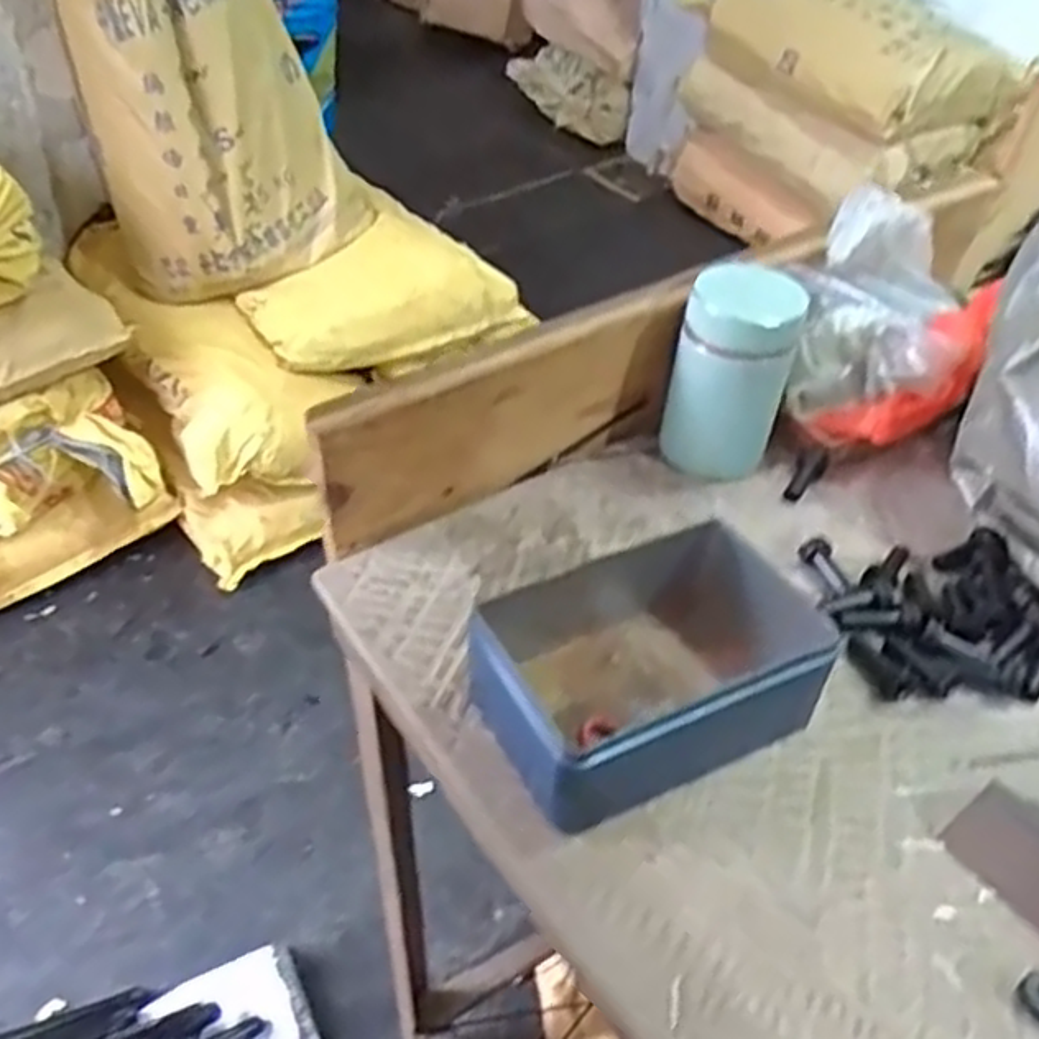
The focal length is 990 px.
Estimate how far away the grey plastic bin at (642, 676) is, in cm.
46.3
